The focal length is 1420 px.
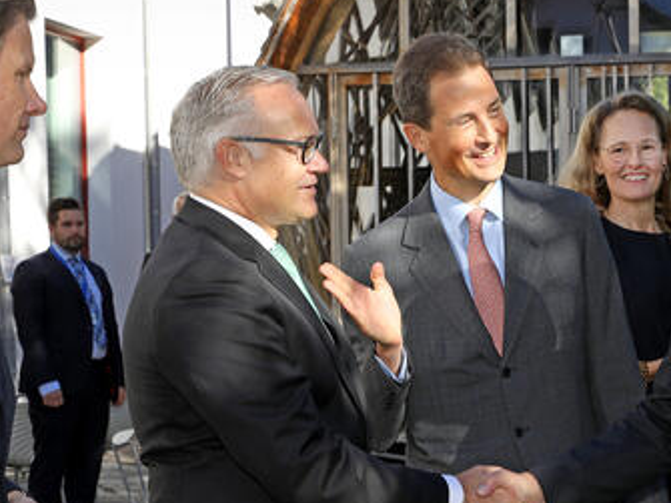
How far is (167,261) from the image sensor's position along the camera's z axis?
2.99 metres

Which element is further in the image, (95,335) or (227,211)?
(95,335)

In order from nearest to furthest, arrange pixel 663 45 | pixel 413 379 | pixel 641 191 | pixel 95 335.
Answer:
1. pixel 413 379
2. pixel 641 191
3. pixel 95 335
4. pixel 663 45

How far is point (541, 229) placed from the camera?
3724 mm

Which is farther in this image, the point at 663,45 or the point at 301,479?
the point at 663,45

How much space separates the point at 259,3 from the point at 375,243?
18755mm

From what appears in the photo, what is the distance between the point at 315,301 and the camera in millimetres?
3166

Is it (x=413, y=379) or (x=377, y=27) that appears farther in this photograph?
(x=377, y=27)

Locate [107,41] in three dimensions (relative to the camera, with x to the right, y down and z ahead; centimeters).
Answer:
(-258, -239, 1656)

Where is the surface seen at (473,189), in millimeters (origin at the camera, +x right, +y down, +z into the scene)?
(372, -168, 3809)

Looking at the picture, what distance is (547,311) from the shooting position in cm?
362

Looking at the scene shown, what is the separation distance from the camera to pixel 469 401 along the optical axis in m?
3.56

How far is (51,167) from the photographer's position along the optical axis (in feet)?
51.0

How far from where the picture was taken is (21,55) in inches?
107

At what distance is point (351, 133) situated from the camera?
1499 centimetres

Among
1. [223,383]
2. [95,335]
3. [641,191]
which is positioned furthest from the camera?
[95,335]

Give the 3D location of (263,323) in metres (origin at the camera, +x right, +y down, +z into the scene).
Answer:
(-0.14, 0.15, 2.87)

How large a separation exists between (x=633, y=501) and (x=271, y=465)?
127 cm

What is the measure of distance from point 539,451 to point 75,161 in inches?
514

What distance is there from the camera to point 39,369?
940cm

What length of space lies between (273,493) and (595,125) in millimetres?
2383

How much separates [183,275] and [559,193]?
1.31m

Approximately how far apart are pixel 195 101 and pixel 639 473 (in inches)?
56.7
